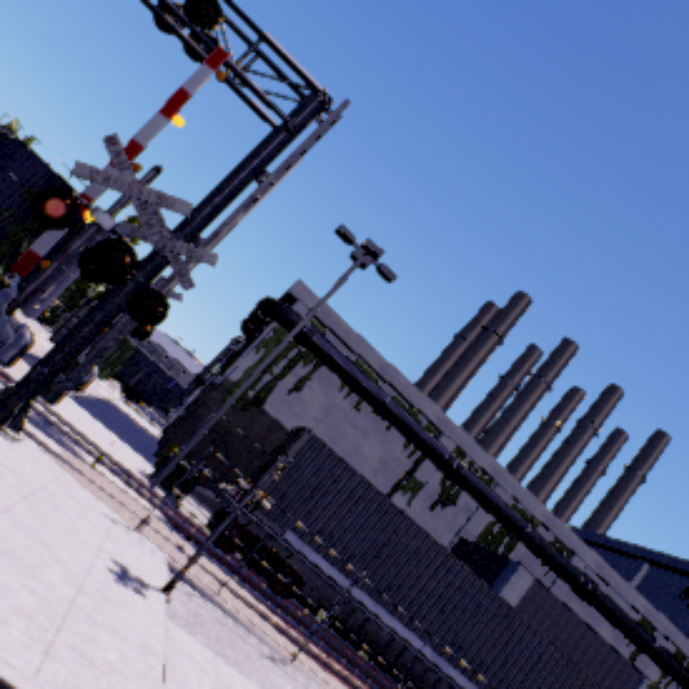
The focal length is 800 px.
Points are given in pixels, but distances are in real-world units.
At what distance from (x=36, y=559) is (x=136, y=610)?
174cm

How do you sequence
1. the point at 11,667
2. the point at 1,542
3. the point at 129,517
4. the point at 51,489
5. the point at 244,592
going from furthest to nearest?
the point at 244,592 > the point at 129,517 > the point at 51,489 > the point at 1,542 > the point at 11,667

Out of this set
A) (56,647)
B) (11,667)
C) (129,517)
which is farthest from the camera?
(129,517)

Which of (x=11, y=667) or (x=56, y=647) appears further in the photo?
(x=56, y=647)

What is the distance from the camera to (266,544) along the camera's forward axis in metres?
21.7

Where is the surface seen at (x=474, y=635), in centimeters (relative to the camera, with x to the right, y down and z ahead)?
(387, 842, 2262)

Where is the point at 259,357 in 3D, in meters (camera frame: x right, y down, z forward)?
(-3.80, 0.68, 39.44)

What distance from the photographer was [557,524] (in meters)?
41.3

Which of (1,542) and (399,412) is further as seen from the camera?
(399,412)

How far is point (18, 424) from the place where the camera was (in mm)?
15296

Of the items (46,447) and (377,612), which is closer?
(46,447)

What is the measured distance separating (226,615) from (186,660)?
20.1 feet

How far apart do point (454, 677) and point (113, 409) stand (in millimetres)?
31379

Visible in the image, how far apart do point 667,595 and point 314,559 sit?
122 feet

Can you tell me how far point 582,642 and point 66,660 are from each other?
30775 mm

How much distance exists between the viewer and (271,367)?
39.4m

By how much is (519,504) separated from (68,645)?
120ft

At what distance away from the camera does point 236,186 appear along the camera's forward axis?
16.2 meters

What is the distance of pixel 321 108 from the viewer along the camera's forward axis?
54.7 feet

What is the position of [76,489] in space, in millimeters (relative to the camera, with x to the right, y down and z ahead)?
(-4751, 2684, 15326)

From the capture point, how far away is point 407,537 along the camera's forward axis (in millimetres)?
22472

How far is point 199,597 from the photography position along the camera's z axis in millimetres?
15685

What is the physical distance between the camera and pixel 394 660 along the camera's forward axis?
72.3ft
